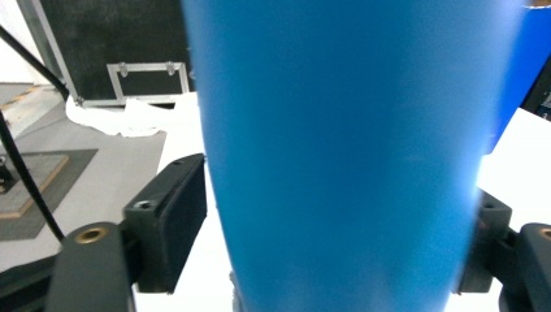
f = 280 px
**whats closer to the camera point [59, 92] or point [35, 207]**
point [35, 207]

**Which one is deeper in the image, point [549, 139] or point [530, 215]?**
point [549, 139]

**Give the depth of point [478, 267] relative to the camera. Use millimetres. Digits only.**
97

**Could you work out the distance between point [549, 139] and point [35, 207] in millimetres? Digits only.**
1644

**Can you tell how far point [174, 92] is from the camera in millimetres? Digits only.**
1882

